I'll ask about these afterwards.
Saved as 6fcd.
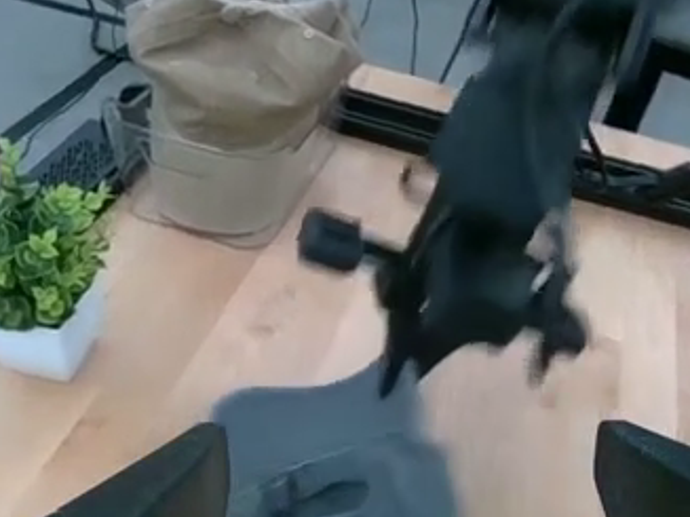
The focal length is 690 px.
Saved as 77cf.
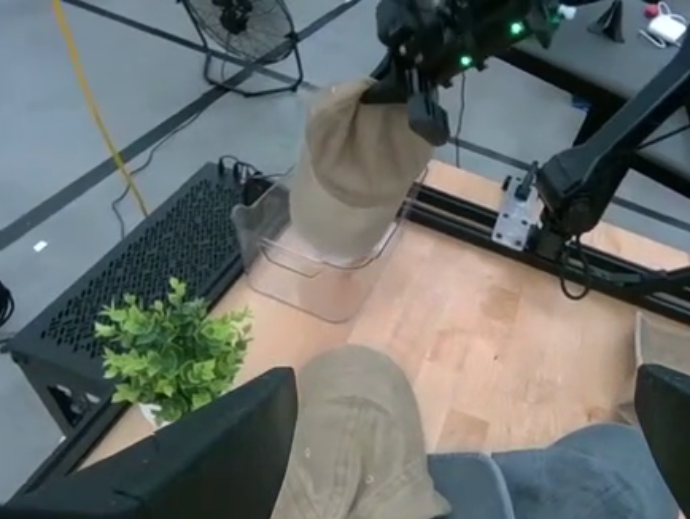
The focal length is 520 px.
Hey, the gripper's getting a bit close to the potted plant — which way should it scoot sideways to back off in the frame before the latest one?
right

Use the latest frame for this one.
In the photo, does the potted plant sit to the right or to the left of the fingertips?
left

